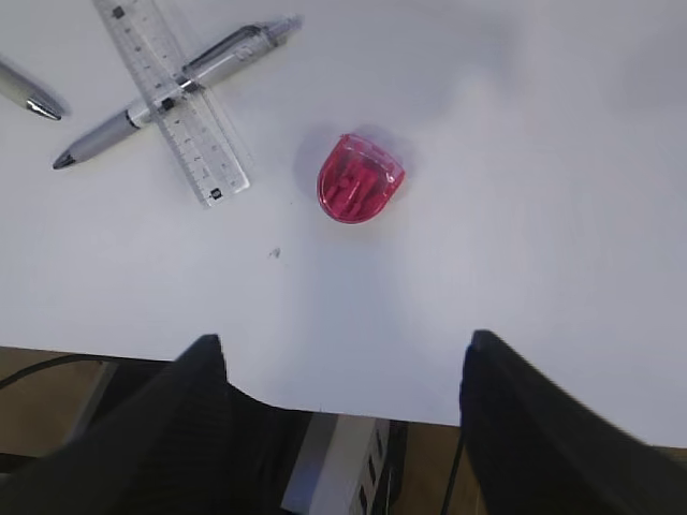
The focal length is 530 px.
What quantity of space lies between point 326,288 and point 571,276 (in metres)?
0.126

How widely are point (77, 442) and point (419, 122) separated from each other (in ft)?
0.700

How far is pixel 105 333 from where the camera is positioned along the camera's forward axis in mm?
316

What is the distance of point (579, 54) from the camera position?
24.0 centimetres

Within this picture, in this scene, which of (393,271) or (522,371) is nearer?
(522,371)

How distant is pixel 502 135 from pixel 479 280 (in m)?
0.074

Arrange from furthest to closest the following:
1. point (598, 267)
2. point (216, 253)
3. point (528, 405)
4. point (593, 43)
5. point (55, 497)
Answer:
point (216, 253) → point (598, 267) → point (593, 43) → point (528, 405) → point (55, 497)

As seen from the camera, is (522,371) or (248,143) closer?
(522,371)

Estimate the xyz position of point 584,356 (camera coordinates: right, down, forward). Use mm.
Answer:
(125, 63, 277)

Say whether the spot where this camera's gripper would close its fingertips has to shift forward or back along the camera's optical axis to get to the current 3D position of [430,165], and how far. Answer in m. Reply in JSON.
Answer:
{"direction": "forward", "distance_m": 0.141}

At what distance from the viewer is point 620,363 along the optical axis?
27.5 cm

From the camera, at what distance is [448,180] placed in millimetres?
263

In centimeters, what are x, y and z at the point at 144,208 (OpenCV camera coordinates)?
(-11.0, -1.6, 29.0)

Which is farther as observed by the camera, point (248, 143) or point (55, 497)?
point (248, 143)

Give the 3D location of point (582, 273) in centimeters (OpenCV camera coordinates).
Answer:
(11.9, 1.8, 26.5)

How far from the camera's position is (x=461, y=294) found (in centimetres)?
27.8

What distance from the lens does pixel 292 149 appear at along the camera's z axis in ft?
0.886

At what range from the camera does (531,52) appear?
0.242m

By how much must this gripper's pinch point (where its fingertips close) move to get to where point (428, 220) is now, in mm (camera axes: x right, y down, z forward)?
(44, -34, 148)

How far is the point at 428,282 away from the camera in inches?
10.97

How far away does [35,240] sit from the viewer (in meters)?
0.305

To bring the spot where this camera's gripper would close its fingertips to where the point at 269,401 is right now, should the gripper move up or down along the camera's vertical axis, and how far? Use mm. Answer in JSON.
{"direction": "down", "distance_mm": 72}

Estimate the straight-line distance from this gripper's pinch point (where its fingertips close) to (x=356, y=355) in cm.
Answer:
18.0

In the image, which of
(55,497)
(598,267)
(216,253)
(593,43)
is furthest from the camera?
(216,253)

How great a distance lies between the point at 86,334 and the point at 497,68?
0.274 metres

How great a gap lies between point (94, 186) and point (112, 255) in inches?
1.59

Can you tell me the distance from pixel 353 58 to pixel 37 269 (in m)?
0.219
